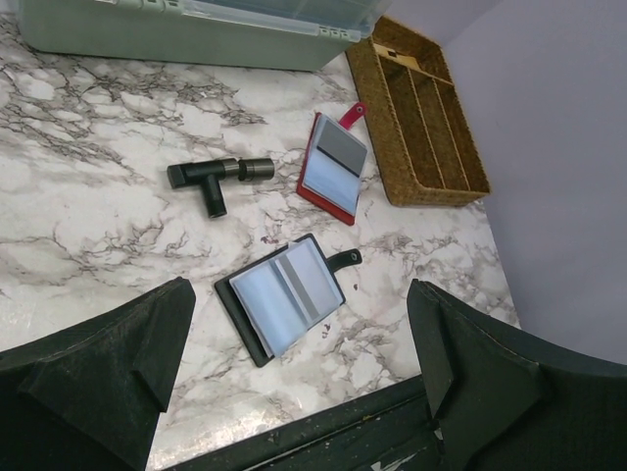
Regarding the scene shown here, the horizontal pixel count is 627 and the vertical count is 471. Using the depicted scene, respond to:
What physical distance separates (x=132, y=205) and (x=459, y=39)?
0.89 metres

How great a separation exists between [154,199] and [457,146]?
63.0 cm

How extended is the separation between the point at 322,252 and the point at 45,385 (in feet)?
1.49

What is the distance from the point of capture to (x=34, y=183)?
0.34 meters

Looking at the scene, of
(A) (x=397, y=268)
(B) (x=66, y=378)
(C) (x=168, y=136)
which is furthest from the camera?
(A) (x=397, y=268)

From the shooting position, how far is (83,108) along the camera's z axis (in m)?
0.38

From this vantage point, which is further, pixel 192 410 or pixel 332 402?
pixel 332 402

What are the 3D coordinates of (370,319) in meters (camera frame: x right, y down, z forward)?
(0.076, 0.111, 0.540)

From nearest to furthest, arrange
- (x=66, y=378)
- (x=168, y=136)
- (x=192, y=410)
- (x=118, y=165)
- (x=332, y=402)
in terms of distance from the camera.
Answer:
(x=66, y=378) → (x=192, y=410) → (x=118, y=165) → (x=168, y=136) → (x=332, y=402)

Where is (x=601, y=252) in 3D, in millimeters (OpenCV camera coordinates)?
(539, 23, 719)

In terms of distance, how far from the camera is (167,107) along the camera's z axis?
1.441 feet

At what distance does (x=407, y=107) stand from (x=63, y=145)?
549 mm

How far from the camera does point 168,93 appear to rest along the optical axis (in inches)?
17.53

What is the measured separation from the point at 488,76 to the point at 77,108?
84.9cm

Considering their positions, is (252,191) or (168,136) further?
(252,191)

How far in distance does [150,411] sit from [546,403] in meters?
0.10

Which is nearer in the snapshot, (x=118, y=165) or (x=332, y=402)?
(x=118, y=165)

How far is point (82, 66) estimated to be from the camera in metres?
0.39

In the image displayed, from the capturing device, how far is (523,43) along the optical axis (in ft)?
2.69

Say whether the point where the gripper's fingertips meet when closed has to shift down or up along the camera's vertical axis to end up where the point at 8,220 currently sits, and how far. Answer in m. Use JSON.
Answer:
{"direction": "up", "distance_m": 0.035}

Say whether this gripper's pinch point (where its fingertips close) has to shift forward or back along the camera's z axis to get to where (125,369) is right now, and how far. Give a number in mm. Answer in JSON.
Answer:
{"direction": "back", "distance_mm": 51}

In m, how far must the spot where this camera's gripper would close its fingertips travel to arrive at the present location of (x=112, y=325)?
0.07

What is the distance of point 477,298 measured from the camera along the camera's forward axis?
0.73m

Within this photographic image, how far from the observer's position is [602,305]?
0.72 meters

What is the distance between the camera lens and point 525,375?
69 millimetres

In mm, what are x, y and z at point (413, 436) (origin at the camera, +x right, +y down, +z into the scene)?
(133, 268, 523)

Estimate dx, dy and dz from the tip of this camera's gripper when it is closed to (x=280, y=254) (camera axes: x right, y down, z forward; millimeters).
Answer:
(-37, -2, 315)
